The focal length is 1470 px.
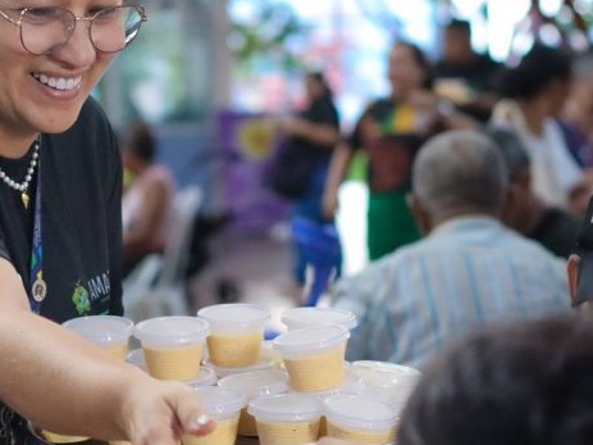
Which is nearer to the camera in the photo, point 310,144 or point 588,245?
point 588,245

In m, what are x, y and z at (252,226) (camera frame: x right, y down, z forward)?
(-0.47, 0.04, 15.79)

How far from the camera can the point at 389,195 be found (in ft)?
20.7

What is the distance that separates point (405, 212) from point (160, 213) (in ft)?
10.4

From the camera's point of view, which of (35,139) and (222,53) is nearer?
(35,139)

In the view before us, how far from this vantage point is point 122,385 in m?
1.69

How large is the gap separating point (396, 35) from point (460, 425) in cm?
956

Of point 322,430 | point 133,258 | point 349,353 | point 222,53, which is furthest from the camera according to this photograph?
point 222,53

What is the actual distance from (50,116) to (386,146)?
4.82 metres

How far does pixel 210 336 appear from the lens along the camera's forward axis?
2293 millimetres

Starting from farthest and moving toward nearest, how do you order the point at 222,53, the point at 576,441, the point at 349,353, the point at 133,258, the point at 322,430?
the point at 222,53
the point at 133,258
the point at 349,353
the point at 322,430
the point at 576,441

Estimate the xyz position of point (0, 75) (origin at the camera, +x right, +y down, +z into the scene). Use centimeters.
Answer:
(-42, -21, 208)

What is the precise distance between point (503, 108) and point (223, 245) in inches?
351

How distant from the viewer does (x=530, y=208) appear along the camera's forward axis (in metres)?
5.25

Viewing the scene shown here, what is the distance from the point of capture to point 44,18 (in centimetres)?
206

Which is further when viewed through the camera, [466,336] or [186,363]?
[186,363]

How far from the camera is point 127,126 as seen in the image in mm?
15008

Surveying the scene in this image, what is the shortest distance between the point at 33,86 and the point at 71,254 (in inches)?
13.5

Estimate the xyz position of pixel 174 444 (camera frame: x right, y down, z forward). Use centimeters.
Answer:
(-14, 25, 163)

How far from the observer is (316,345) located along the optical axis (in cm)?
216

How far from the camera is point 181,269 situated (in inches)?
377

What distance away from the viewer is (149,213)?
8871 mm

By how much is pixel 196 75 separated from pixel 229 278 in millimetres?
3250
